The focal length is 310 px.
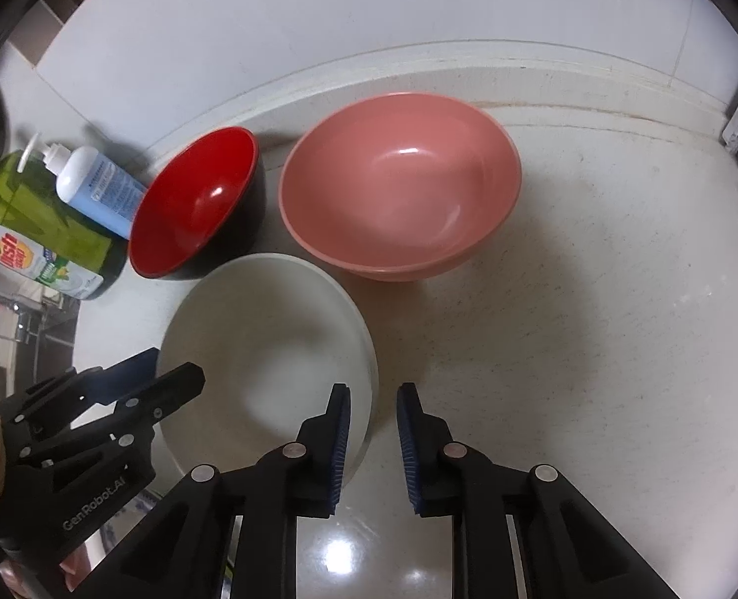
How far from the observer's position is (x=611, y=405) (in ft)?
0.41

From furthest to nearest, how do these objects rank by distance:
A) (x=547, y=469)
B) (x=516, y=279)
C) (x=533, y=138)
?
(x=533, y=138), (x=516, y=279), (x=547, y=469)

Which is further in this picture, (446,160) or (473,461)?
(446,160)

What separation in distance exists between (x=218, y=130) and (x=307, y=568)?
303 millimetres

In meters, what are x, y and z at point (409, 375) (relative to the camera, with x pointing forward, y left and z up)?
(0.159, -0.022, -0.041)

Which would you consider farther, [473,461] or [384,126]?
[384,126]

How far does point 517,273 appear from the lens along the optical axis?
0.533 feet

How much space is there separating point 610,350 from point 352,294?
16.0 cm

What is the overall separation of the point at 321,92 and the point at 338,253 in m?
0.15

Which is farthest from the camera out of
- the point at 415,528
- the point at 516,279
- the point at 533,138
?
the point at 533,138

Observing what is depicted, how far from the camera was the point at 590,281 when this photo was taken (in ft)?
0.49

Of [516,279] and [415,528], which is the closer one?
[415,528]

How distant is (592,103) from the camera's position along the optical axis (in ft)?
0.59

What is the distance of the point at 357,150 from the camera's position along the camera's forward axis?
0.18 m

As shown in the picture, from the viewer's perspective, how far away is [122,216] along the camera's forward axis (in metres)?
0.22

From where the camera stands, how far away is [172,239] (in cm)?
20.1

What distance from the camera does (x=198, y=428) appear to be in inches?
5.60

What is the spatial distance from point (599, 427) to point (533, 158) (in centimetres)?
18.7

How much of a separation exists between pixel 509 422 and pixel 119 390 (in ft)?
0.69

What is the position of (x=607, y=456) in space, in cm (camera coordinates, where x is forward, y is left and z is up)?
(11.5, -13.5, -8.8)

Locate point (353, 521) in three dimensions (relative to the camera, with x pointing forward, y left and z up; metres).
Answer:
(0.138, 0.009, -0.124)

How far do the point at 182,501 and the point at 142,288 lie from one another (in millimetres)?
266

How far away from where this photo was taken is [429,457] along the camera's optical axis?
0.245 ft
